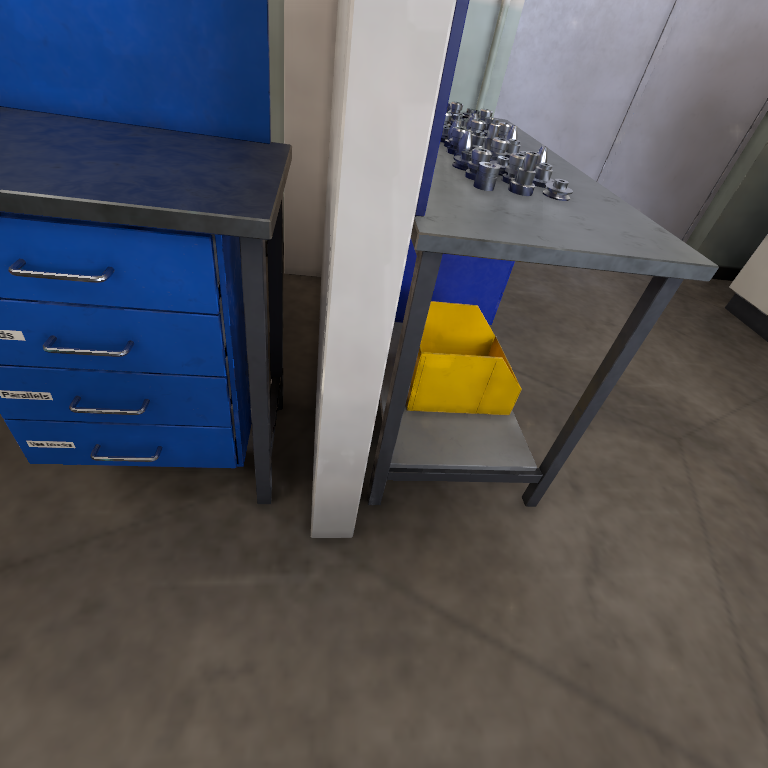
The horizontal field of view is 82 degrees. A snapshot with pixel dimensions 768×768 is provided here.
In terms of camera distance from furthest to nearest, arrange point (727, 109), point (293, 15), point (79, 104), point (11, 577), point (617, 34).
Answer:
point (727, 109) → point (617, 34) → point (293, 15) → point (11, 577) → point (79, 104)

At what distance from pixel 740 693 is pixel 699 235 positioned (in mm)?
3025

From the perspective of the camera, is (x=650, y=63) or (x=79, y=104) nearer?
(x=79, y=104)

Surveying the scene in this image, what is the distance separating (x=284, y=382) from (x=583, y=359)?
145.4cm

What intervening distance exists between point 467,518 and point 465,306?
0.713 meters

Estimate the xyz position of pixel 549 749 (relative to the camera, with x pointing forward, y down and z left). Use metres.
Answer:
(0.952, 0.795, -0.360)

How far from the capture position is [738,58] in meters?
2.483

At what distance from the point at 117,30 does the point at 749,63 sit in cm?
328.2

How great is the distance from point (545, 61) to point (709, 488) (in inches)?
91.61

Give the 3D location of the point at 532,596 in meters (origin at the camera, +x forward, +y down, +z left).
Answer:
(1.207, 0.586, -0.410)

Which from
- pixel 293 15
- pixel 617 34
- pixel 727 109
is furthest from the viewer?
pixel 727 109

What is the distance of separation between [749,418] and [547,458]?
1361mm

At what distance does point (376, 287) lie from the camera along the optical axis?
73.4 centimetres

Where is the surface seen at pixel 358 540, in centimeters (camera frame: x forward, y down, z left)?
(125.6, 44.9, 7.3)

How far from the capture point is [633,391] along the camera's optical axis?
202.1 cm

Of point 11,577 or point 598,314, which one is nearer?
point 11,577

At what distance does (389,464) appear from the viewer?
4.018 ft

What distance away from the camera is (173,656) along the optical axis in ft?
3.210

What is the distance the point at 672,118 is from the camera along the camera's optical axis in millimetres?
2659

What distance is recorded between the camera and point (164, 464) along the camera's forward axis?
112.2 centimetres

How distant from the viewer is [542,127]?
8.624 ft

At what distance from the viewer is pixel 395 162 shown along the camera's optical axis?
0.608m

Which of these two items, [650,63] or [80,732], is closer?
[80,732]
